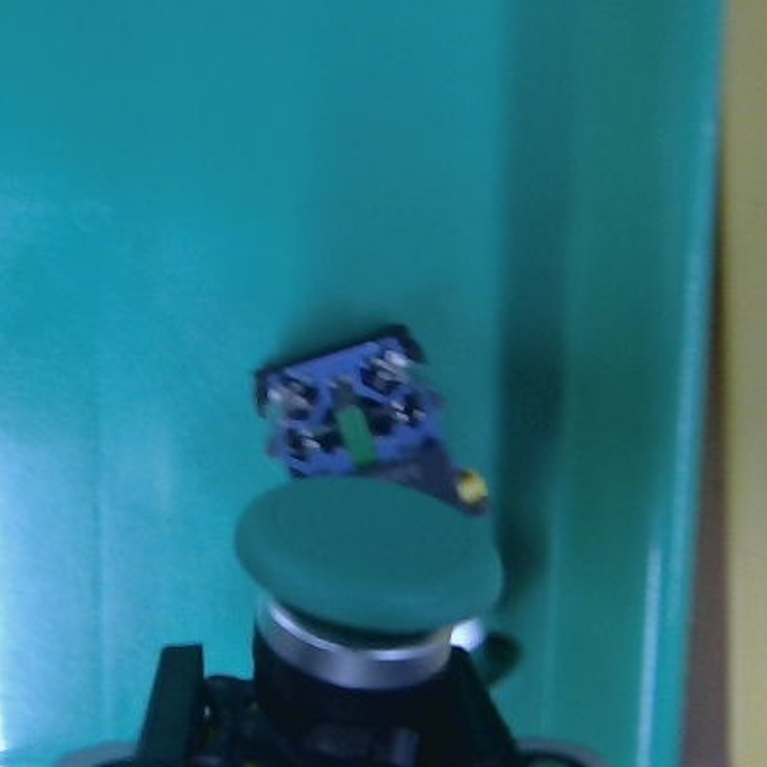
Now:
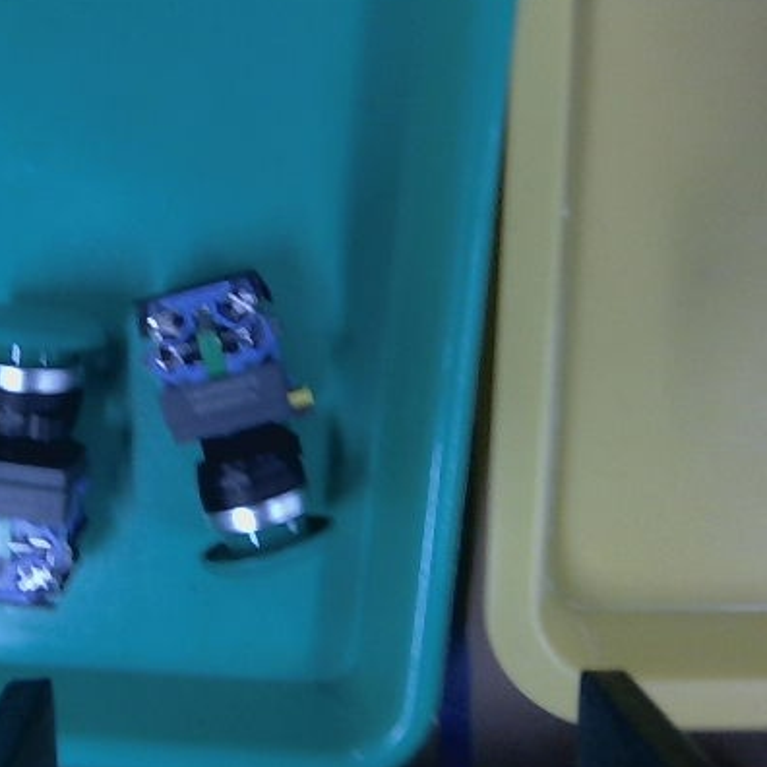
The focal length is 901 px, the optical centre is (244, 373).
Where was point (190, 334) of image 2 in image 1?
[327, 411]
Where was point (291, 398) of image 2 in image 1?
[461, 490]
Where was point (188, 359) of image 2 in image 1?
[326, 443]
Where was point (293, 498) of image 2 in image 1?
[479, 619]
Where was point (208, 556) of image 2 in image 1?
hidden
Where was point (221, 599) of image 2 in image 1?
hidden
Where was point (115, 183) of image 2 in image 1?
[214, 217]
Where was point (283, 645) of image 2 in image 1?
out of view
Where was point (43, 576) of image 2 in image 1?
hidden
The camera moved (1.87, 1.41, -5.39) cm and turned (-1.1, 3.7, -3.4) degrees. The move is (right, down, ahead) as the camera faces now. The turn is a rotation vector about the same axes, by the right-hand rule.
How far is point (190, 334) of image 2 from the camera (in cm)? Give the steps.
Same point in image 1: (327, 411)
Lens distortion: small
With the camera's turn undone = (327, 411) rotated by (1.1, -3.7, 3.4) degrees = (267, 397)
Shift in x = 267 - 190 = 77 px
Pixels from centre = 267 - 244 = 23 px
Depth = (focal length * move right - pixels from centre * move ahead) / shift = (901 * 1.87 - 23 * (-5.39)) / 77 = (1684.87 - (-123.97)) / 77 = 1808.84 / 77 = 23.5 cm
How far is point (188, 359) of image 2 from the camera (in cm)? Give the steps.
Same point in image 1: (326, 443)
Lens distortion: small
With the camera's turn undone = (326, 443) rotated by (1.1, -3.7, 3.4) degrees = (264, 428)
Shift in x = 264 - 188 = 76 px
Pixels from centre = 264 - 244 = 20 px
Depth = (focal length * move right - pixels from centre * move ahead) / shift = (901 * 1.87 - 20 * (-5.39)) / 76 = (1684.87 - (-107.8)) / 76 = 1792.67 / 76 = 23.6 cm
